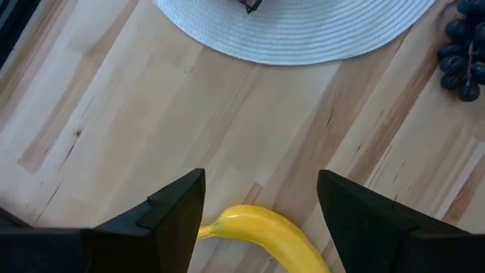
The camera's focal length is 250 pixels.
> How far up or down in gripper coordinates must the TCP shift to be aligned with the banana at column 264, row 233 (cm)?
down by 10.8 centimetres
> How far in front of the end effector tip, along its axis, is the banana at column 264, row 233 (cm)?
approx. 9.2 centimetres
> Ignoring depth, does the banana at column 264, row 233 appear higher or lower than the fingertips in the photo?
lower
